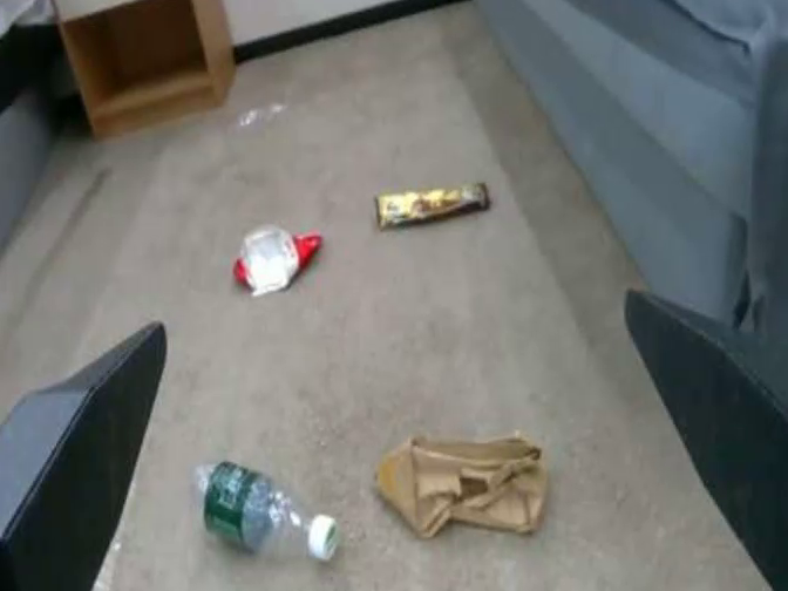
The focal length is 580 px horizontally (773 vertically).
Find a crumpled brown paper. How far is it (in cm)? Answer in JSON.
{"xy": [463, 481], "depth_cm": 59.9}
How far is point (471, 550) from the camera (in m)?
0.584
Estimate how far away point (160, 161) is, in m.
1.519
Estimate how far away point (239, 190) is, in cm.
129.3
